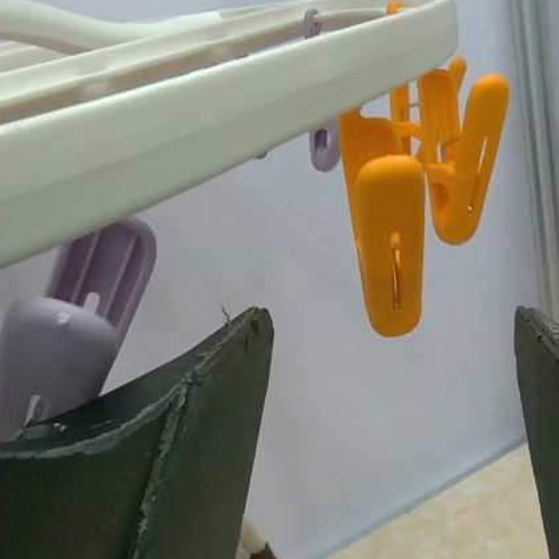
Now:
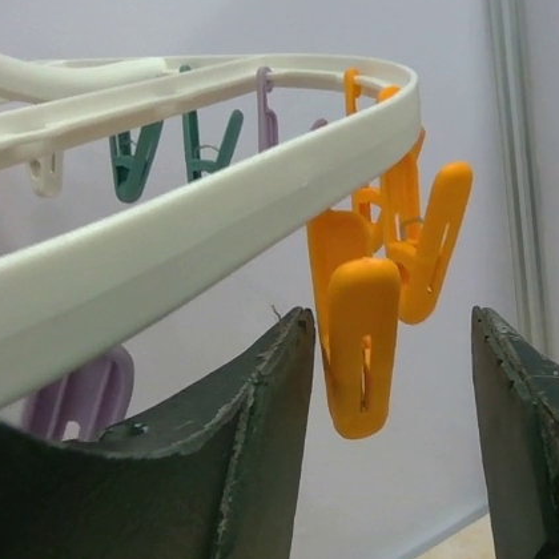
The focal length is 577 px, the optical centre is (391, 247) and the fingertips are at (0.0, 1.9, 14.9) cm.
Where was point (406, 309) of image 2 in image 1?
[445, 227]
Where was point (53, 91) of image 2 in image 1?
[116, 42]
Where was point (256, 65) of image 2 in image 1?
[303, 9]
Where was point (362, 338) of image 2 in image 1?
[391, 237]
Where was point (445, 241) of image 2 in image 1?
[483, 158]
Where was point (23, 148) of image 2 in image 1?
[89, 88]
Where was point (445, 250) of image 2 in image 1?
[484, 169]
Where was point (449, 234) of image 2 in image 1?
[487, 151]
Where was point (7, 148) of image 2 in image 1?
[75, 88]
